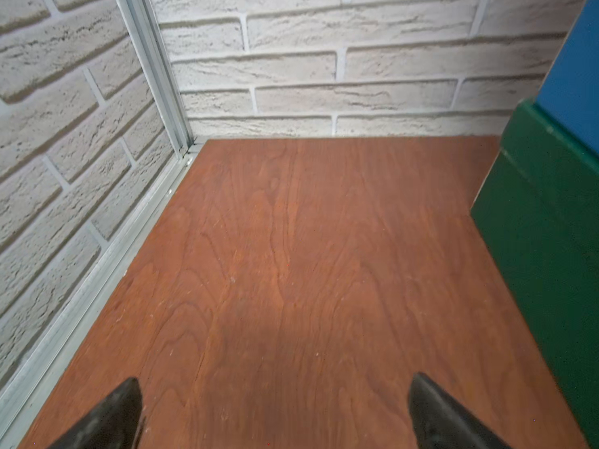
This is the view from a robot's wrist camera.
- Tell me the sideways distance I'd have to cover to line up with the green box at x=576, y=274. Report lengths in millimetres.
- 203 millimetres to the right
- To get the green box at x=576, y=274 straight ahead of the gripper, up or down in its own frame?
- down
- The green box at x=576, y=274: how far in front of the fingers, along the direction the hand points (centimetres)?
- roughly 8.9 centimetres
